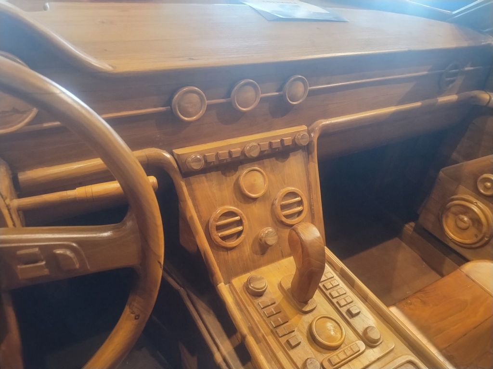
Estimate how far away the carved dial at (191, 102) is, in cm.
53.5
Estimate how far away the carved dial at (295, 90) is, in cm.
62.9
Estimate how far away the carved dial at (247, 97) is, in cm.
58.0
